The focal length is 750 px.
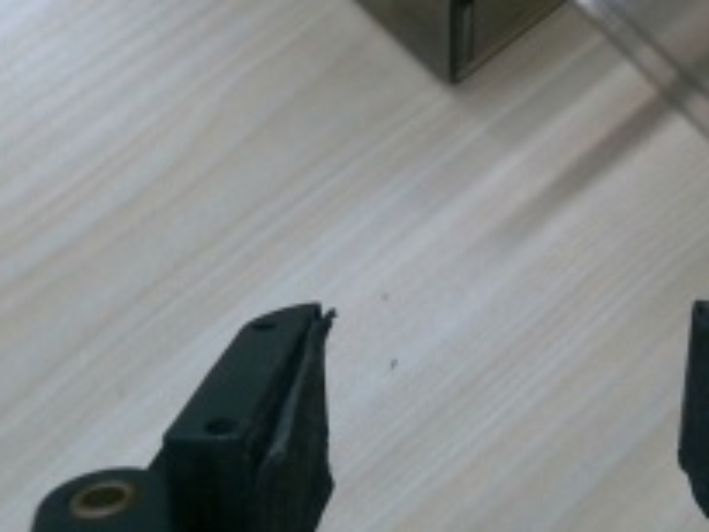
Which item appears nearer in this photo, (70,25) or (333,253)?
(333,253)

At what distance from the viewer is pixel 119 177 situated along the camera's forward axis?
23.4cm

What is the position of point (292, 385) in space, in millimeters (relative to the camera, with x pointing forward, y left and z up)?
(87, 7, -14)

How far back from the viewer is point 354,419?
0.199 metres

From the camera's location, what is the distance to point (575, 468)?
0.188m

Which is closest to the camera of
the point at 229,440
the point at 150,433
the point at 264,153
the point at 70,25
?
the point at 229,440

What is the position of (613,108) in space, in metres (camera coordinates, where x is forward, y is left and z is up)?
(0.225, -0.080, 0.048)

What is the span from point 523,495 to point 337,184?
0.103 metres

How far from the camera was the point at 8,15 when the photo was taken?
0.260 metres

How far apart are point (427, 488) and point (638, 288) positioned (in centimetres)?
8.1

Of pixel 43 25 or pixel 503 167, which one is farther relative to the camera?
pixel 43 25

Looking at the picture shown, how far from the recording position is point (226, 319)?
8.41 inches

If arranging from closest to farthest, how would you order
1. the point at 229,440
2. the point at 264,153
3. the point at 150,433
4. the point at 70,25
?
the point at 229,440 < the point at 150,433 < the point at 264,153 < the point at 70,25

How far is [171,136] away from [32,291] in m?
0.060

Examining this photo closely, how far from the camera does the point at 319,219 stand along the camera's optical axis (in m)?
0.222

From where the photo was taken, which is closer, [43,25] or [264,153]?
[264,153]

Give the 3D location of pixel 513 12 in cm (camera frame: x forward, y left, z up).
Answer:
(22.3, -4.8, 7.6)

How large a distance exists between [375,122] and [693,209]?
9.8 cm

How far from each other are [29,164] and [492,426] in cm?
15.7

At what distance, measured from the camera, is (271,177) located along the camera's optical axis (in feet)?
0.749

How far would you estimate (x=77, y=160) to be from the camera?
0.779 feet

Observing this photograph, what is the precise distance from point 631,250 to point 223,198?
11.9 cm

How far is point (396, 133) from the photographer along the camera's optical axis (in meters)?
0.230
